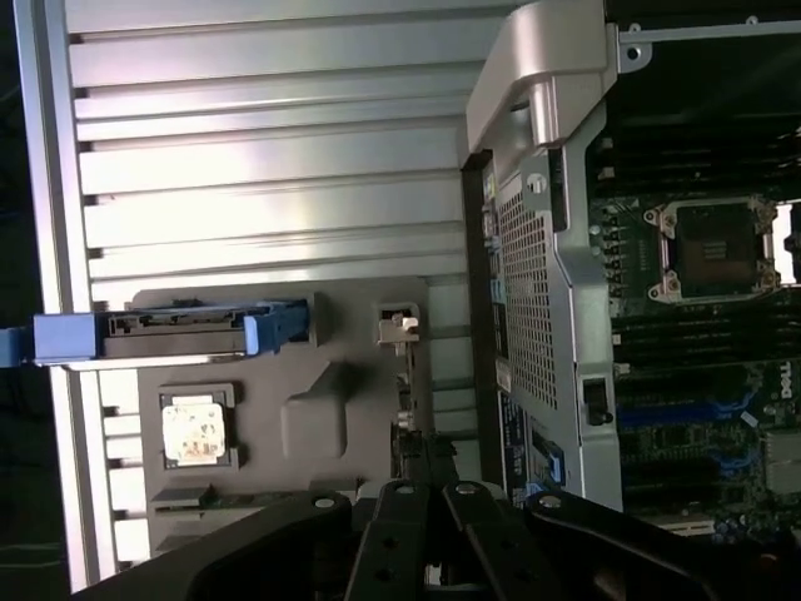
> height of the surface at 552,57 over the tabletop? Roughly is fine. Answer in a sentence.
It's 0.17 m up.
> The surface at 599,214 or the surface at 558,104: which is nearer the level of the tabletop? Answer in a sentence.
It's the surface at 599,214.
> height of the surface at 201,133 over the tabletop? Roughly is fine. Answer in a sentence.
Its height is 0.00 m.
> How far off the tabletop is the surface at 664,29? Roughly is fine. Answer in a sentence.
Its height is 0.17 m.
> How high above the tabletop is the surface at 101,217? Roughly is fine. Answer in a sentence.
It's 0.00 m up.
